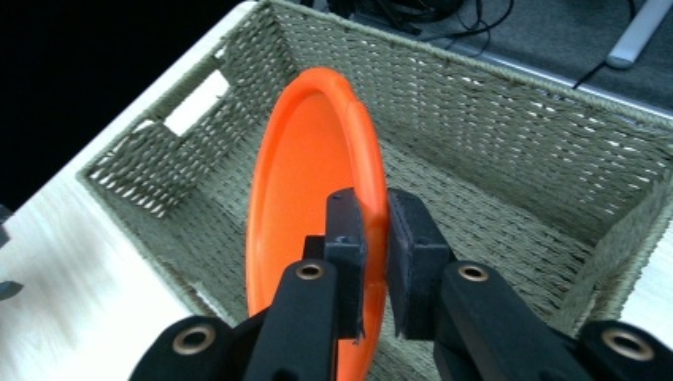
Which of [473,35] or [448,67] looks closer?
[448,67]

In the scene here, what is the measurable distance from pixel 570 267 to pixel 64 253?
1.843 feet

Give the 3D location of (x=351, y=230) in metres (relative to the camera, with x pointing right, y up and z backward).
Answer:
(0.004, -0.009, -0.080)

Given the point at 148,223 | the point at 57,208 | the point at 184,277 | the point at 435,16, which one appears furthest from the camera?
the point at 435,16

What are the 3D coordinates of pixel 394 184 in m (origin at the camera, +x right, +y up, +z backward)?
(0.060, 0.006, -0.354)

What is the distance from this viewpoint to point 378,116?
39.8cm

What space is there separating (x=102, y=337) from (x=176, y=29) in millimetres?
695

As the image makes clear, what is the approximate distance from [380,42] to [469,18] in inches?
58.11

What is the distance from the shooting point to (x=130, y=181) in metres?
0.352

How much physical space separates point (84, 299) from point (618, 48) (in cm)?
164.6

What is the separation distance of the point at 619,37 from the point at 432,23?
0.704m

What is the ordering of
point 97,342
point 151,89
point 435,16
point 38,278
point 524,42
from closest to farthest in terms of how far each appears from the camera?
point 97,342
point 38,278
point 151,89
point 524,42
point 435,16

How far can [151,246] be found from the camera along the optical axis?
0.268m

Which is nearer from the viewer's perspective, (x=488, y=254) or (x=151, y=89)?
(x=488, y=254)

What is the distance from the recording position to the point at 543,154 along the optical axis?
0.279m

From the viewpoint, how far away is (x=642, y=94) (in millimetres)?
1178

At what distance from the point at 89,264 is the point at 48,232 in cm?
10.4

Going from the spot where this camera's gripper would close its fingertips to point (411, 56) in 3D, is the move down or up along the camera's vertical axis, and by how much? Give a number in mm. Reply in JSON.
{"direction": "up", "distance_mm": 120}

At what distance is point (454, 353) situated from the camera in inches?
2.63

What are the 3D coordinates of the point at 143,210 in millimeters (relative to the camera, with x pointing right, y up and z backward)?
(-209, -22, -374)

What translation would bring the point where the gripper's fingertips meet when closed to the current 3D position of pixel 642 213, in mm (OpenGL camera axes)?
(186, -8, -106)

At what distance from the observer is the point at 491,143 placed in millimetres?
311

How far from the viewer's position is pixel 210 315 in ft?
0.719

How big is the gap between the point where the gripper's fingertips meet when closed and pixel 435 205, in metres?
0.238

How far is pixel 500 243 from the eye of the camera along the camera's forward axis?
0.302 m

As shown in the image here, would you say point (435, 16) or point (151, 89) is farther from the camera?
point (435, 16)

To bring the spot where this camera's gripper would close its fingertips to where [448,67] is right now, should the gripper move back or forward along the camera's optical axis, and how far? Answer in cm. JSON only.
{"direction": "forward", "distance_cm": 16.3}
